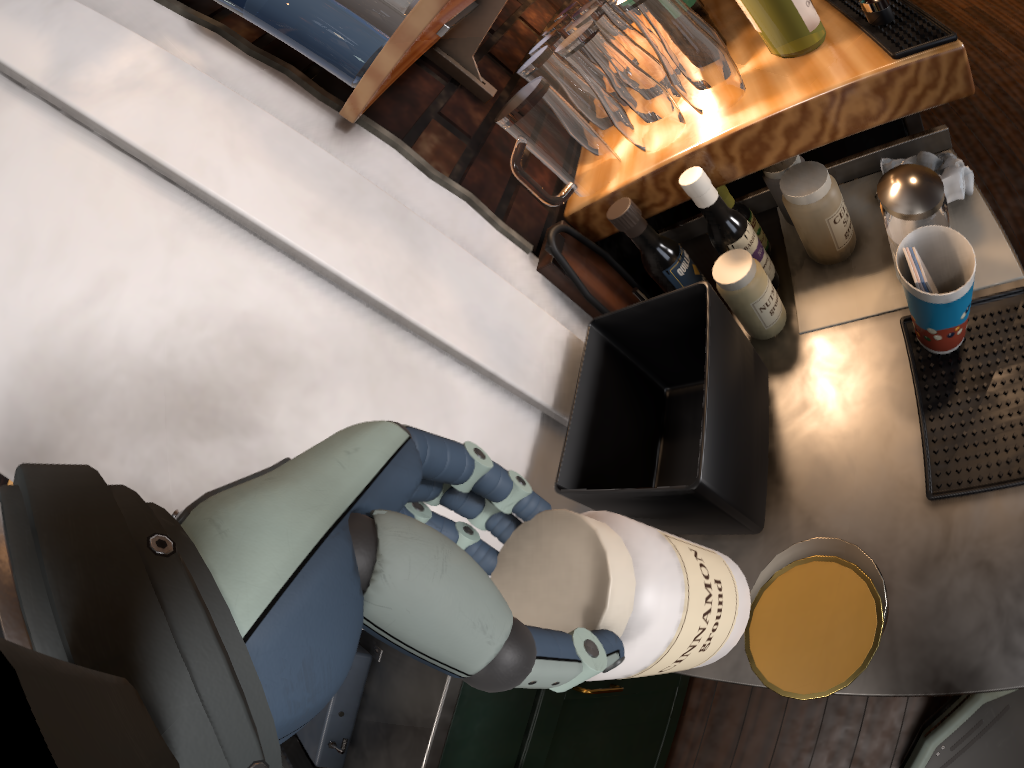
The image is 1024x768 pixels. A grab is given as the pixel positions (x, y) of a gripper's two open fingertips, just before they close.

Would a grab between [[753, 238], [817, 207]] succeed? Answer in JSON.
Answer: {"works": false, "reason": "finger_hits_object"}

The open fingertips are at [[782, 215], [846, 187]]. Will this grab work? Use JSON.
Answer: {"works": true}

